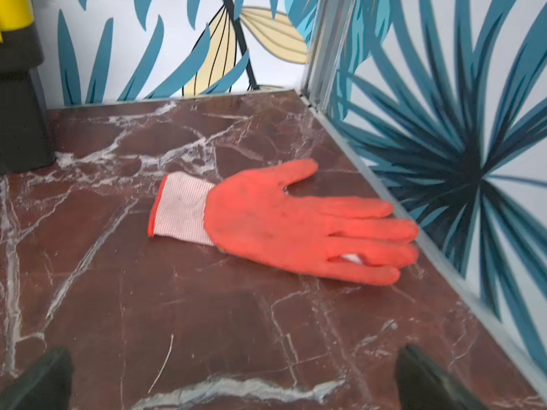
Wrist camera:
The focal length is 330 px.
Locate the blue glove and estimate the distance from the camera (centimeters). Blue glove not visible
